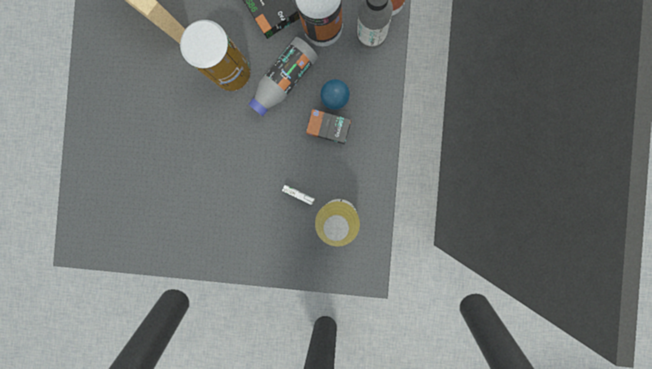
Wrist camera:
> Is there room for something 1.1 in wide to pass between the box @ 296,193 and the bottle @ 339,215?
No
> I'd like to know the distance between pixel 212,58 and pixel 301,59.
About 5.4 in
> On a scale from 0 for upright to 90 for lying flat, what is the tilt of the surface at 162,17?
About 0°
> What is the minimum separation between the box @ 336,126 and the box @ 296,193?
About 3.7 in
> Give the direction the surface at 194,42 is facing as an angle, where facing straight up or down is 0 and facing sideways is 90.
About 0°
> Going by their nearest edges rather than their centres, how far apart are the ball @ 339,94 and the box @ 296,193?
About 5.7 in
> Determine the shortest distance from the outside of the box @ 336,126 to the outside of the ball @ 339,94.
About 0.3 in
